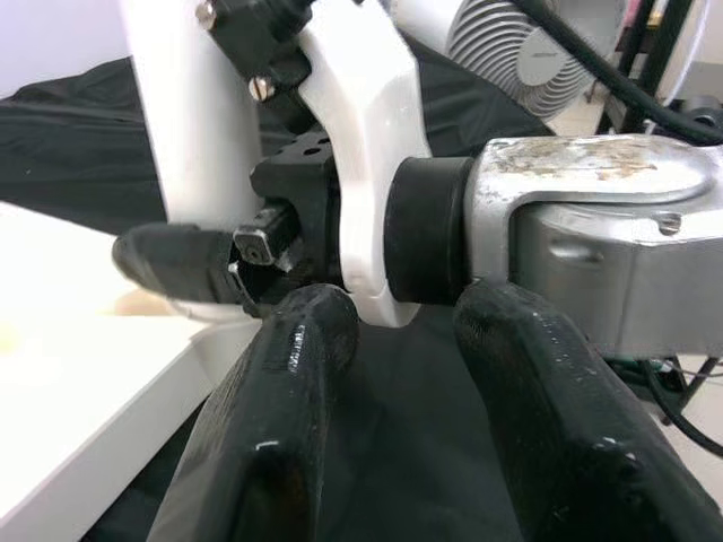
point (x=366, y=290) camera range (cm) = 12.1
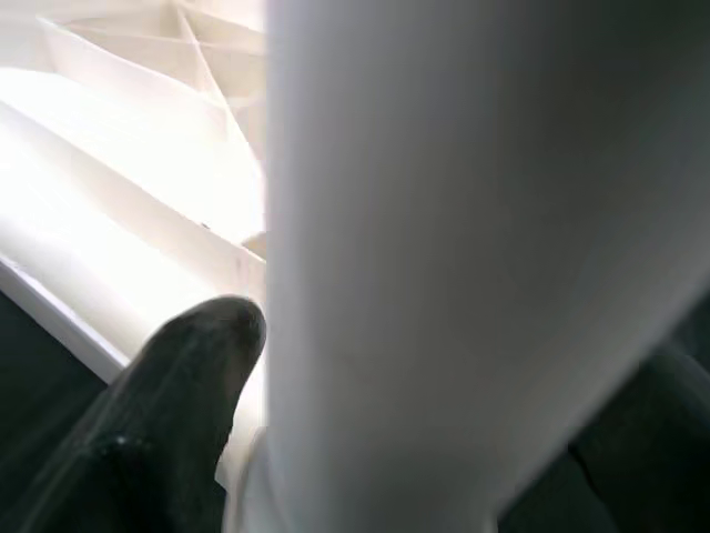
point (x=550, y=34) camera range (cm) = 6.4
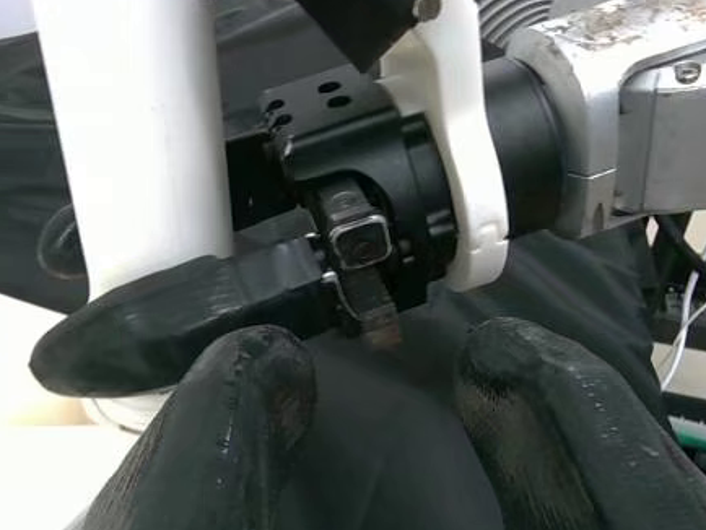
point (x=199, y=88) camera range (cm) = 14.0
